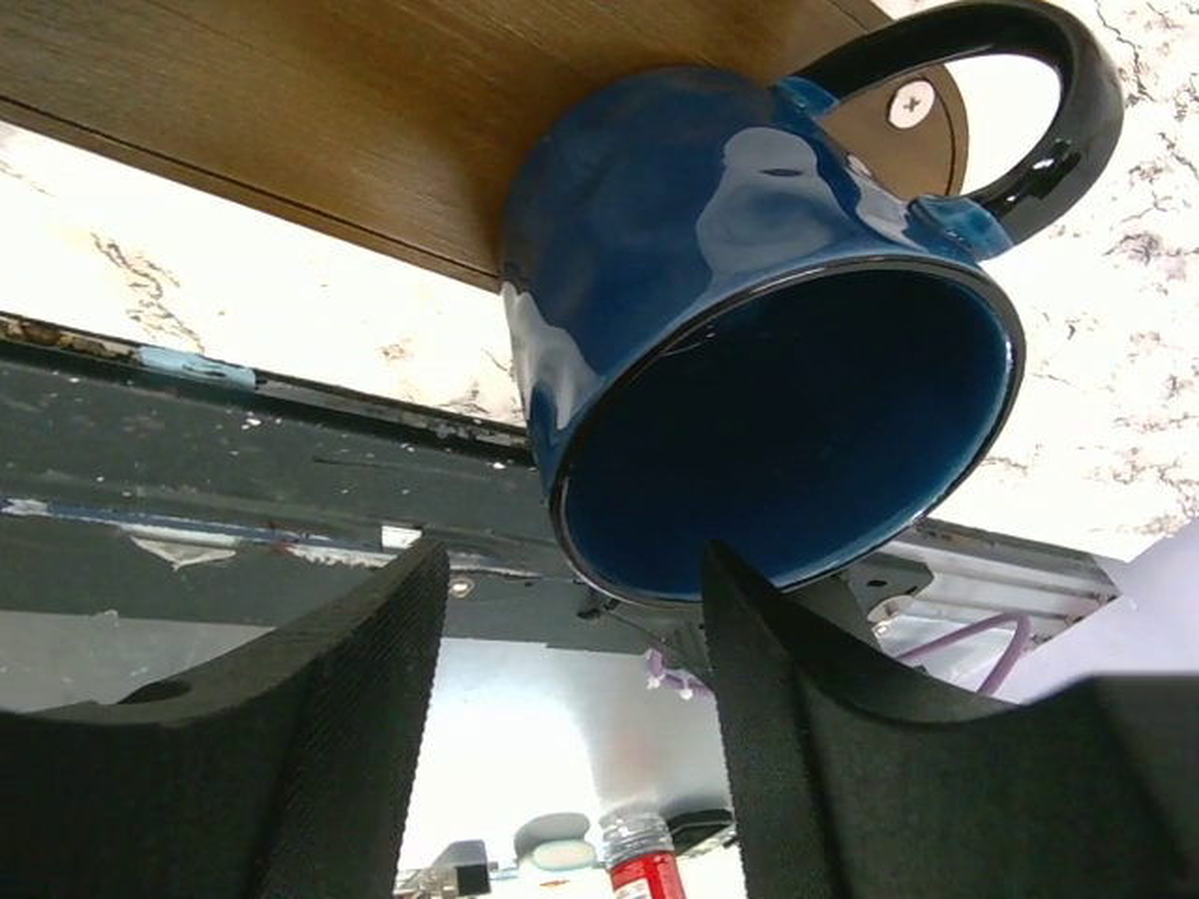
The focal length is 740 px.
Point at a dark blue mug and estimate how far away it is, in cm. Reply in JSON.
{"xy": [769, 351], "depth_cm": 19.5}
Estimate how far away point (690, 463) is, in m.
0.185
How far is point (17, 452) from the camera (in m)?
0.227
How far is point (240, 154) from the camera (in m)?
0.154
